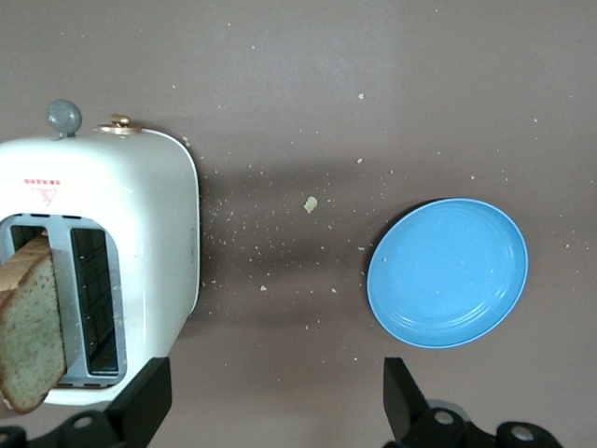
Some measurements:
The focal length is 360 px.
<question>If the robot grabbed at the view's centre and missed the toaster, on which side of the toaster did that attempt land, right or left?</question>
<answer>right</answer>
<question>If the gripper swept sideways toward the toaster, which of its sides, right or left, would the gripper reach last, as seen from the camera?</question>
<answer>left</answer>
